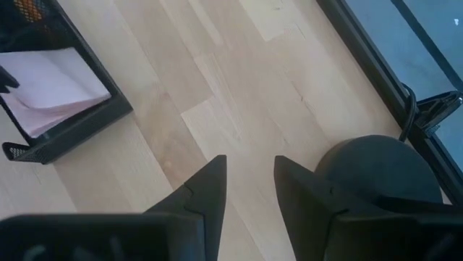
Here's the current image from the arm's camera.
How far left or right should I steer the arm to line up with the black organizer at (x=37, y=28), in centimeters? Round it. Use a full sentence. For the fingers to line up with the black organizer at (x=37, y=28), the hand should shift 20 centimeters left.
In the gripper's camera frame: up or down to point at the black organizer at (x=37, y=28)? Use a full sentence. For the fingers to point right at the black organizer at (x=37, y=28), the wrist-cam view says move up.
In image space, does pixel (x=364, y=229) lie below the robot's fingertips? Yes.
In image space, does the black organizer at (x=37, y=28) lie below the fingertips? No.
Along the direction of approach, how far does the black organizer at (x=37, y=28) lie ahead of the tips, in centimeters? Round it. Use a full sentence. Along the tool axis, the black organizer at (x=37, y=28) sits beyond the tool tip by 15 centimeters.
